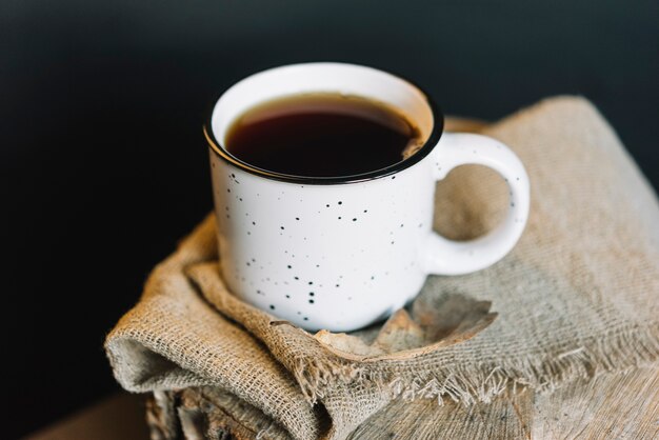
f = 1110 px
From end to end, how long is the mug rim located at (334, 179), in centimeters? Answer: 8.4 cm
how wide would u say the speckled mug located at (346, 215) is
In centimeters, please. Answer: 11.7 cm
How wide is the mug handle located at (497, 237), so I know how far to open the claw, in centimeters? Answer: 3.9 cm
